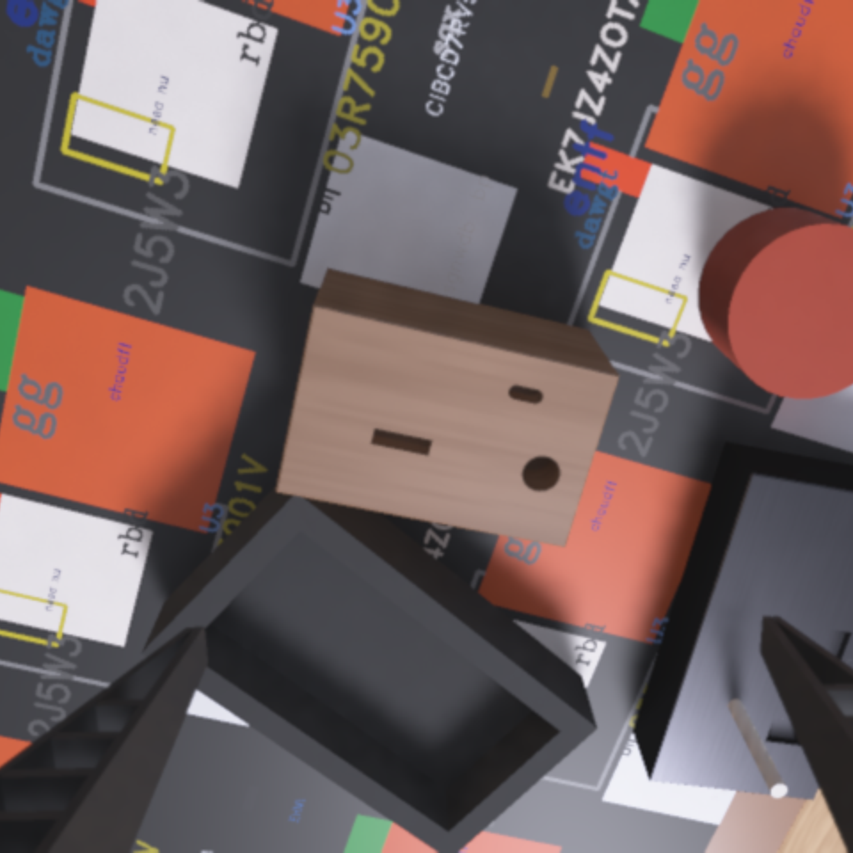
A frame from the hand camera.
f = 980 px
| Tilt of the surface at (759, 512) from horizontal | 0° |
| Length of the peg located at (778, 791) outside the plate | 0.04 m |
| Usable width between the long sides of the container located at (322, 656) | 0.05 m |
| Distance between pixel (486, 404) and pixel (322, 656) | 0.12 m |
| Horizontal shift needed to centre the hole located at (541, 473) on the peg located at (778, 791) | 0.12 m |
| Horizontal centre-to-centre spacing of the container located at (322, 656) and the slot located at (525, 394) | 0.11 m |
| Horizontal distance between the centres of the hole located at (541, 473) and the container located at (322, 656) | 0.09 m |
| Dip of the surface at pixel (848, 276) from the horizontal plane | 0° |
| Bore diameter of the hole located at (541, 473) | 0.01 m |
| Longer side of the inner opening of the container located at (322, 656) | 0.11 m |
